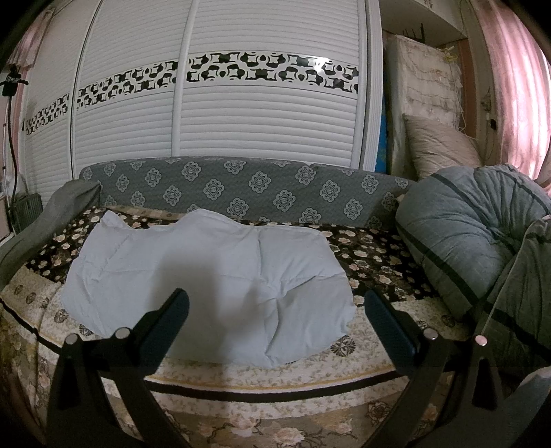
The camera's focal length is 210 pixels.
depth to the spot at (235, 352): 10 in
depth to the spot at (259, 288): 13 in
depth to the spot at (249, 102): 37 in
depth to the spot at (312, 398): 10 in
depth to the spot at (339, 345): 13 in
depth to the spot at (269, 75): 35 in
